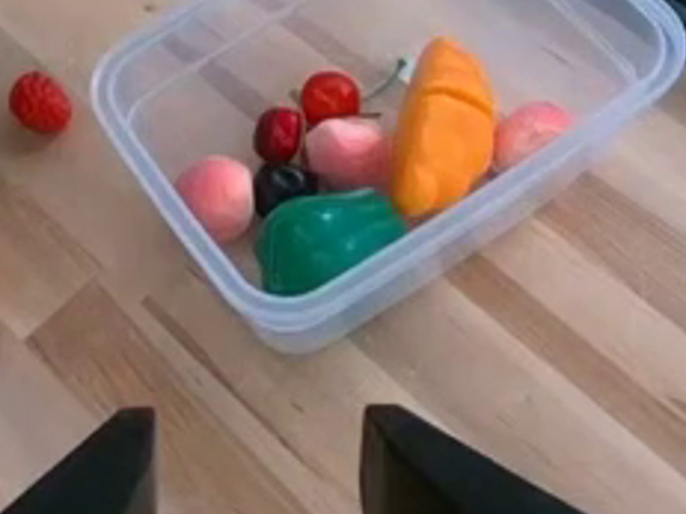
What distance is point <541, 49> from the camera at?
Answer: The camera is 432 mm from point <541, 49>.
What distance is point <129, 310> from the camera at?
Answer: The camera is 376 mm from point <129, 310>.
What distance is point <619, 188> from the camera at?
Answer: The camera is 405 mm from point <619, 188>.
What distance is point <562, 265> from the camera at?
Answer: The camera is 390 mm from point <562, 265>.
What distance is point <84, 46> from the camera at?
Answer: The camera is 431 mm from point <84, 46>.
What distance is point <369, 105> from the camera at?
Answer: The camera is 415 mm from point <369, 105>.
